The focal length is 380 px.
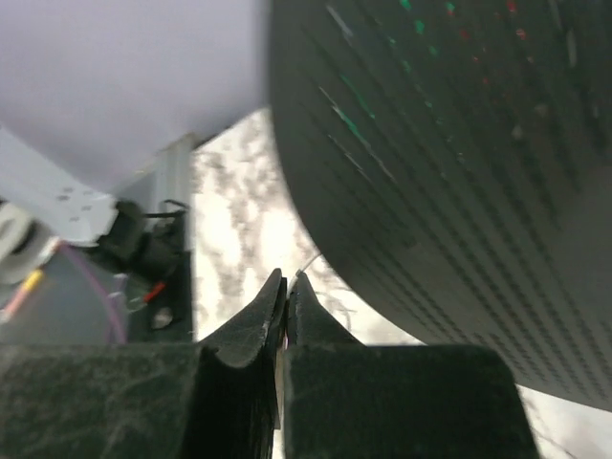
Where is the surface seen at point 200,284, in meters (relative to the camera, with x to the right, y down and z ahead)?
(-0.154, 0.074, 0.531)

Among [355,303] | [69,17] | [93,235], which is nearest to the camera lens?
[355,303]

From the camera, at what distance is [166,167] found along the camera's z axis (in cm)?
72.2

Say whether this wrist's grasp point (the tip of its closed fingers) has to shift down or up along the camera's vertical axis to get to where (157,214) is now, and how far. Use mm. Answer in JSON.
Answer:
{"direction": "up", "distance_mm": 49}

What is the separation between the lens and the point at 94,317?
2.022 ft

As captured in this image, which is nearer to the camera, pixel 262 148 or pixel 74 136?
pixel 262 148

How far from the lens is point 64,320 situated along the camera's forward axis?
2.151 ft

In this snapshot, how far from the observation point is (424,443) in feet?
0.094

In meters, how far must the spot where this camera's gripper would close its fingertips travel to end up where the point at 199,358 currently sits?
0.112

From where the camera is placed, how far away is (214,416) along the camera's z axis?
43 mm

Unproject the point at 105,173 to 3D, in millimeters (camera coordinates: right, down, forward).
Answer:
(-426, -123, 779)

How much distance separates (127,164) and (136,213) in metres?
0.343

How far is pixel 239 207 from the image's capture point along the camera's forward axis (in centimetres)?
56.7

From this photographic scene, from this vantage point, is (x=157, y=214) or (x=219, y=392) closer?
(x=219, y=392)

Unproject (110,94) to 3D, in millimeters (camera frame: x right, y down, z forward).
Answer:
(-347, -241, 649)

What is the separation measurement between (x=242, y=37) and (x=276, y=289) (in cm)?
60.4

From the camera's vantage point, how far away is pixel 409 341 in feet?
1.163

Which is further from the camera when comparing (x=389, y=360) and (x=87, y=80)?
(x=87, y=80)

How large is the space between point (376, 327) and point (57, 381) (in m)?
0.366

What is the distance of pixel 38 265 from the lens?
774 mm

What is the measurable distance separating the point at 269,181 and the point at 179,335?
0.821 feet

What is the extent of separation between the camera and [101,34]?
1.879ft

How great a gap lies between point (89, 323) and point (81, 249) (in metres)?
0.219

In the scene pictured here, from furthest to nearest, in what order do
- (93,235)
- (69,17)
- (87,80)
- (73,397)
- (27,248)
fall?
(27,248), (87,80), (69,17), (93,235), (73,397)

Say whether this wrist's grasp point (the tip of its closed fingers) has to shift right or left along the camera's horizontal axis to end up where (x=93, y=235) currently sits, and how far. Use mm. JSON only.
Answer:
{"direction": "left", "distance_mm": 248}

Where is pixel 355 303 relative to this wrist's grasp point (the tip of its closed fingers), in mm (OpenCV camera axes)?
(55, 57, 251)

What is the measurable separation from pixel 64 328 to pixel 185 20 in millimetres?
553
